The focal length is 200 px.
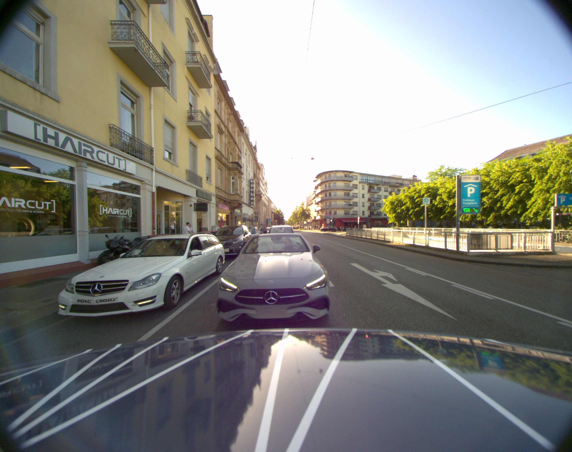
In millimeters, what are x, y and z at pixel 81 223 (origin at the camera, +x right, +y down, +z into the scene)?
(-6788, -144, 6628)

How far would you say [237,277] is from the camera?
332 centimetres

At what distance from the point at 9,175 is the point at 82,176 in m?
1.66

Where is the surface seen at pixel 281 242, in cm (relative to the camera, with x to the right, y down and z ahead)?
(-14, 33, 476)

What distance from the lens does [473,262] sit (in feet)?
27.9

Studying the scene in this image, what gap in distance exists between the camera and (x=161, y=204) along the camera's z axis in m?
13.4

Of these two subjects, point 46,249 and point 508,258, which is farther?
point 508,258

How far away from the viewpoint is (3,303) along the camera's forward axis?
13.9ft

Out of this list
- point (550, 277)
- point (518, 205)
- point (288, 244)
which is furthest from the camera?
point (518, 205)

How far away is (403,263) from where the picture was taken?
8797 mm

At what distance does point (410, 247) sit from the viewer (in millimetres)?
13615

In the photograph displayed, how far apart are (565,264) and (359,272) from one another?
26.9 feet

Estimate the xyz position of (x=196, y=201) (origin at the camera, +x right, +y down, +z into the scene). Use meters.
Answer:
(-6.76, -1.96, 14.95)

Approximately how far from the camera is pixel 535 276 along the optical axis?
21.6 feet

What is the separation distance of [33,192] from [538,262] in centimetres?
2249

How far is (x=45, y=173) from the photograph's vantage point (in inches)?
292

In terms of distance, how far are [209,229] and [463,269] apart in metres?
17.2

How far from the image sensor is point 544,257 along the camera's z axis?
9.23 meters

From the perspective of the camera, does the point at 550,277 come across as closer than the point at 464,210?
Yes

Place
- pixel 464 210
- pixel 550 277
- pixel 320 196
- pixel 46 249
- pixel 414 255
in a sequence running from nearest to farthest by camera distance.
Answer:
pixel 46 249 → pixel 550 277 → pixel 464 210 → pixel 414 255 → pixel 320 196

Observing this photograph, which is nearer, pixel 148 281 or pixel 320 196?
pixel 148 281

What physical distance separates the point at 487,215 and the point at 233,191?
2733 centimetres

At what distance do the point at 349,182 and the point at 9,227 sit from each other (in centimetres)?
6343
